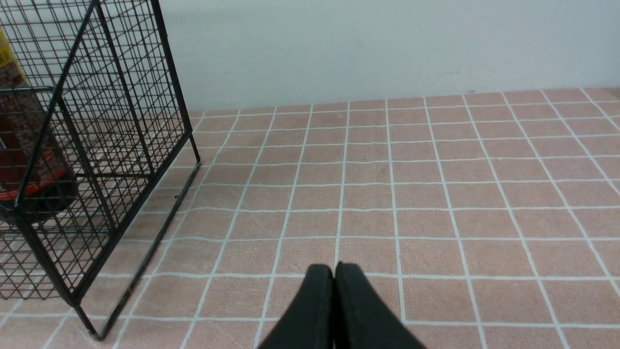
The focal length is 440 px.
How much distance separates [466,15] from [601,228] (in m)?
0.28

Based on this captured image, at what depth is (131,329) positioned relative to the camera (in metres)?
0.31

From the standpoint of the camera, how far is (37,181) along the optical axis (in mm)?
315

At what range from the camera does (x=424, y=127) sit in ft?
1.69

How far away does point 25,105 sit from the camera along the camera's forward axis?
0.29m

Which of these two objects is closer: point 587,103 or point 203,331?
point 203,331

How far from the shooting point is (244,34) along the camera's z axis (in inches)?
21.47

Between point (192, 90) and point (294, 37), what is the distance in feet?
0.53

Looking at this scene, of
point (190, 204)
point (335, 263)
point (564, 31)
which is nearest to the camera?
point (335, 263)

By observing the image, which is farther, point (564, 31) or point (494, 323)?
point (564, 31)

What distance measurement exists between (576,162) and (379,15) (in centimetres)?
26.8

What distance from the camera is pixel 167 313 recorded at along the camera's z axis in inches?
12.74

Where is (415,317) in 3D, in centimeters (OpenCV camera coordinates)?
(6.6, 9.3, 30.2)

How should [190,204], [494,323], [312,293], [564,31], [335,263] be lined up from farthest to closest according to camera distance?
[564,31], [190,204], [335,263], [494,323], [312,293]

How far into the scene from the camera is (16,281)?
363 mm

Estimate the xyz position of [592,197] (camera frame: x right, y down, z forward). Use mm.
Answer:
(241, 13, 389)

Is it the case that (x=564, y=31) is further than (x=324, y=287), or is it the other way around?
(x=564, y=31)

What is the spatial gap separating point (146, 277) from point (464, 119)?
15.06 inches

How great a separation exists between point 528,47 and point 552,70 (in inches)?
1.77

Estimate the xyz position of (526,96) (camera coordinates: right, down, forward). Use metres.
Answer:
(0.259, -0.108, 0.552)

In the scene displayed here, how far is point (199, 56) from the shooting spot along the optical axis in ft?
1.86

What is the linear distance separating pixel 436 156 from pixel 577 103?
20.7cm

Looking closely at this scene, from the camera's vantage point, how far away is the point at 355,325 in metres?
0.08
